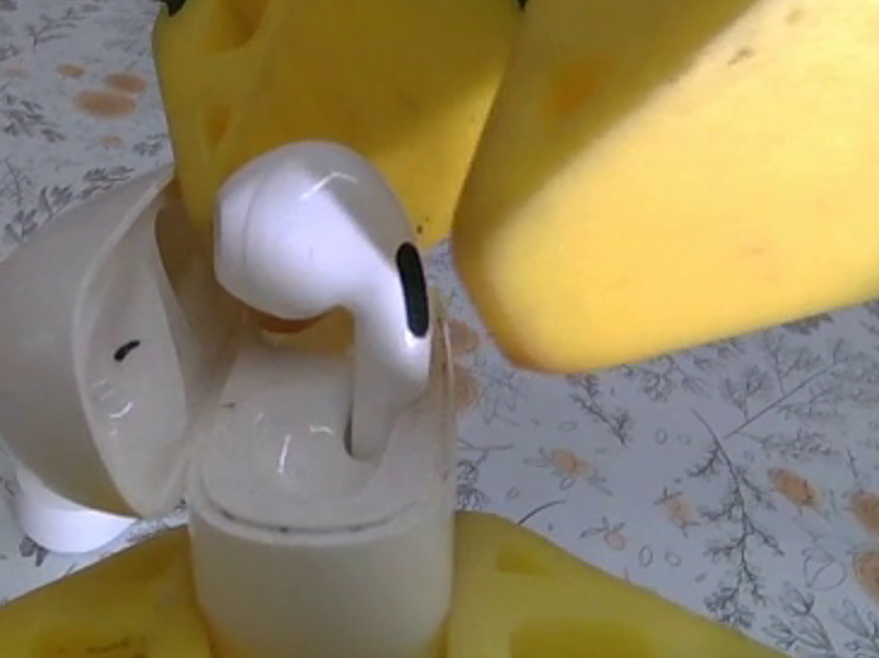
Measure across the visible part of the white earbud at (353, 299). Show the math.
Real span ≈ 2.4 cm
Edge pixels: (249, 162), (423, 390)
Span in pixels = √((423 − 249)² + (390 − 162)²) = 287 px
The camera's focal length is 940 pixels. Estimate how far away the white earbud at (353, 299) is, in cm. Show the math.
Depth = focal length × real span / span in pixels = 940 × 2.4 / 287 = 7.9 cm
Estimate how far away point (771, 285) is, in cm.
6.3
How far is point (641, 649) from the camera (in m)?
0.066
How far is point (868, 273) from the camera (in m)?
0.063
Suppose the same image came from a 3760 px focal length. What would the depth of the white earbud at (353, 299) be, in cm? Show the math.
Depth = focal length × real span / span in pixels = 3760 × 2.4 / 287 = 31.4 cm
